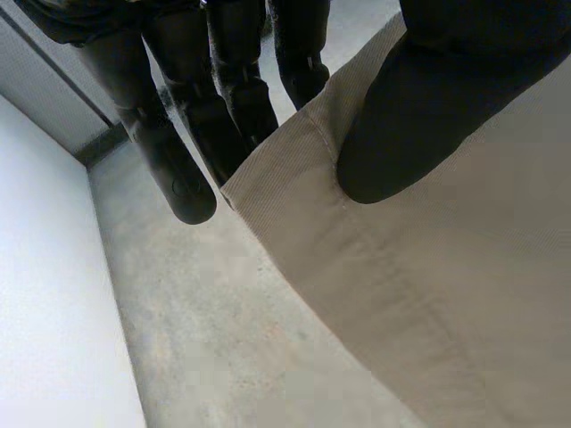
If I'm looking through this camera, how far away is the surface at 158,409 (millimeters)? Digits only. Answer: 572
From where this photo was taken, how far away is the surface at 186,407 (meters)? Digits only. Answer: 0.555
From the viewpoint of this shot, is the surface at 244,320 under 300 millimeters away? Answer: Nope.
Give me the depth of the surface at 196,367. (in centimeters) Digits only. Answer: 58.6
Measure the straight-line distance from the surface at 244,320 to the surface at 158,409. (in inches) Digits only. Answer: 7.9
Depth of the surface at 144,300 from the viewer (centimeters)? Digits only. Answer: 70.8
